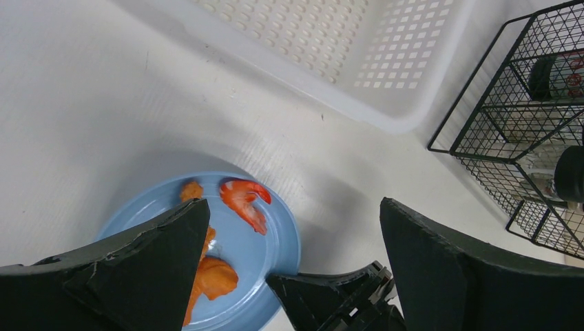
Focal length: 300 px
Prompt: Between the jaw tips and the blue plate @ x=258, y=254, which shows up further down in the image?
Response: The blue plate @ x=258, y=254

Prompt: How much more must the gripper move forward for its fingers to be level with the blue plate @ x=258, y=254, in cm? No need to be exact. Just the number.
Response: 6

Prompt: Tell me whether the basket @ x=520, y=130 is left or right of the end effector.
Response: right

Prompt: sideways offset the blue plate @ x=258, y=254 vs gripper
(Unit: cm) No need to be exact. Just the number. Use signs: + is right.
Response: -4

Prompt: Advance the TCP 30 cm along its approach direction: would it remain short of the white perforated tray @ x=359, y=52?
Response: Nope

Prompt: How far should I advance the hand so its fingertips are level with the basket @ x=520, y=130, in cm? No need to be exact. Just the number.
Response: 20

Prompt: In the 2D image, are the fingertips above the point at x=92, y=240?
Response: Yep

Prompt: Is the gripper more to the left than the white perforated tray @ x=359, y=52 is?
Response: Yep

